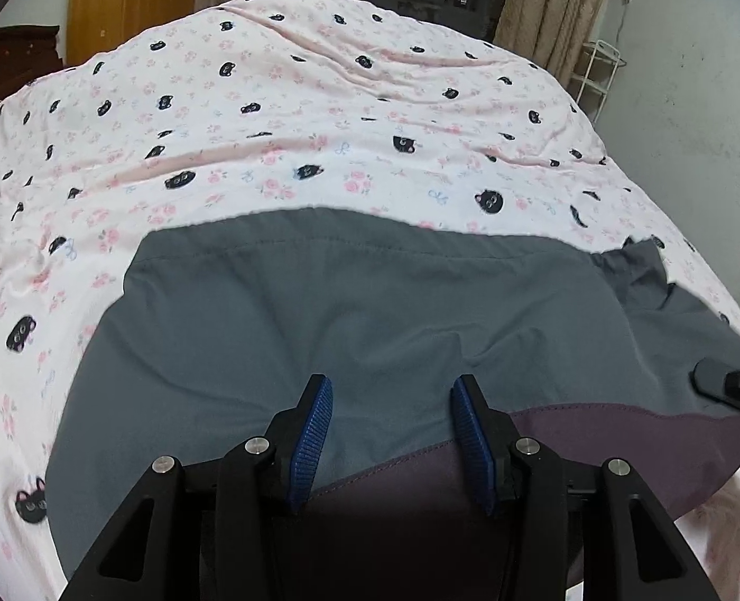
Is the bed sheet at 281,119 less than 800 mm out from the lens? yes
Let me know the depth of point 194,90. 422 mm
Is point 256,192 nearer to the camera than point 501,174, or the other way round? point 256,192
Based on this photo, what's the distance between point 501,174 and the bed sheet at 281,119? 308 mm
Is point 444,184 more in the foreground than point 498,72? yes
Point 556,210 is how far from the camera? 306 mm
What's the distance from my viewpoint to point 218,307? 134 mm
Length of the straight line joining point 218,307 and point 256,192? 151 mm
